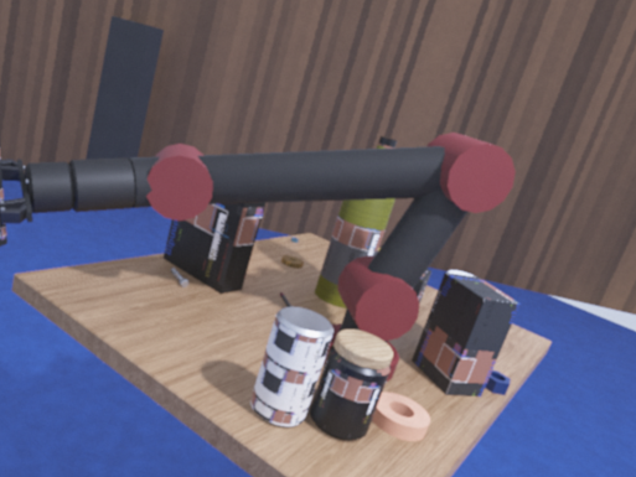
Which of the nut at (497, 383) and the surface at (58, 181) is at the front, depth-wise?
The surface at (58, 181)
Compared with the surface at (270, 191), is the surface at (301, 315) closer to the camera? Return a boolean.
True
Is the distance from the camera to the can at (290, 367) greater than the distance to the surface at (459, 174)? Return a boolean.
False
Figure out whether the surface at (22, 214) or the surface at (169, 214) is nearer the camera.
The surface at (22, 214)
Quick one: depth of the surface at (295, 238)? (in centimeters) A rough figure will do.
~138 centimeters
